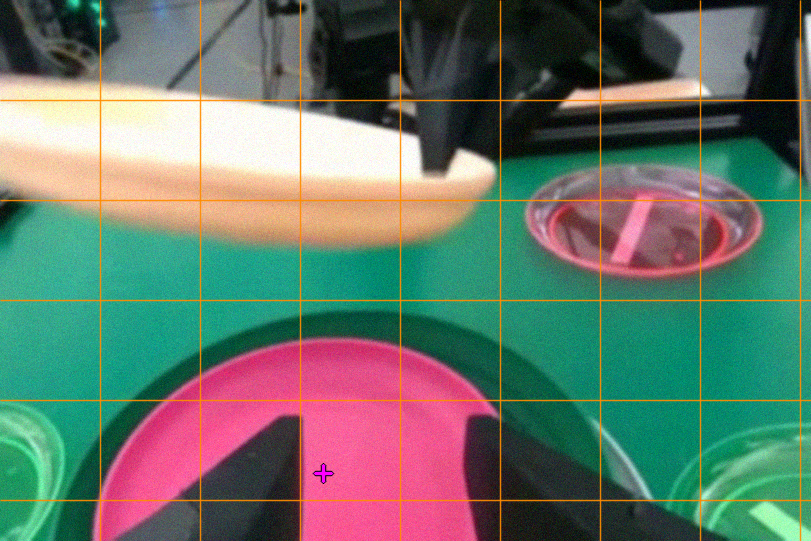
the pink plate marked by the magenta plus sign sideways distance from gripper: 1.3 centimetres left
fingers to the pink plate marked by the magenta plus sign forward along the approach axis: 17.5 centimetres
